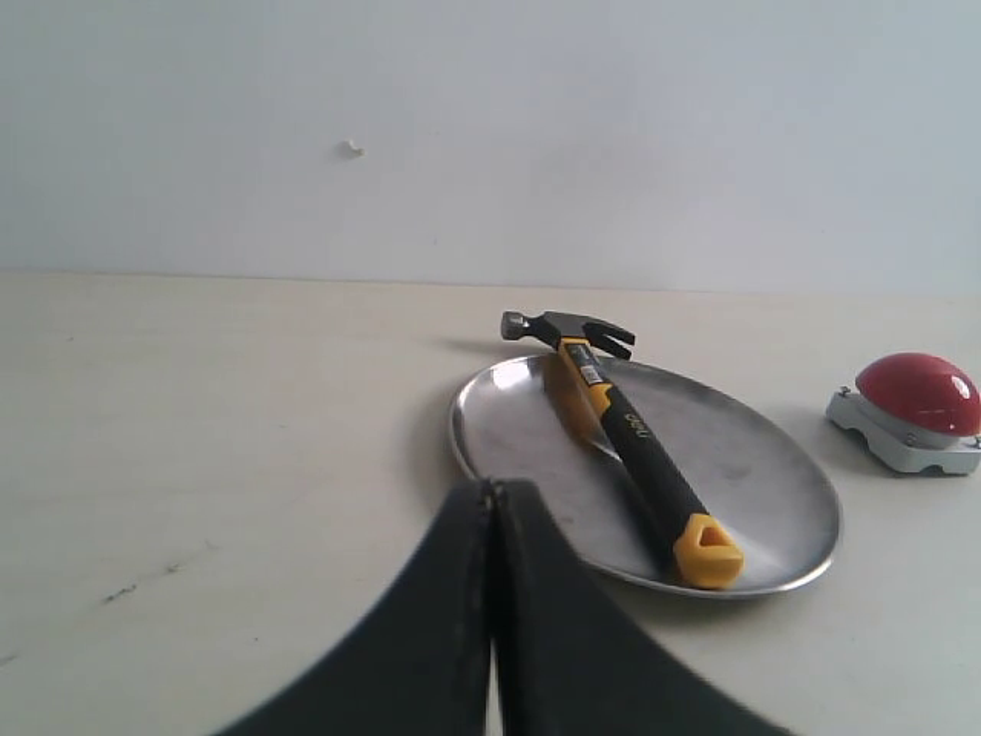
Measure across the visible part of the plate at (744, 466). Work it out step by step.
True size ≈ 25.4 cm
Edge pixels: (451, 410), (837, 539)
Apparent size = sqrt((837 - 451)^2 + (539 - 410)^2) = 407 px
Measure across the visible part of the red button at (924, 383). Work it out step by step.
True size ≈ 5.6 cm
Edge pixels: (911, 424), (934, 356)
Apparent size = sqrt((934 - 911)^2 + (424 - 356)^2) = 72 px
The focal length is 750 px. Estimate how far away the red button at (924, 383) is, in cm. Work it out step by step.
Depth = focal length * true size / apparent size = 750 * 5.6 / 72 = 58.3 cm
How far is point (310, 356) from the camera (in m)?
0.571
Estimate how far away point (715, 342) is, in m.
0.731
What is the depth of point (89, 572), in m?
0.360
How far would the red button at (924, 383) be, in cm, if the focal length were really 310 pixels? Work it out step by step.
Depth = focal length * true size / apparent size = 310 * 5.6 / 72 = 24.1 cm
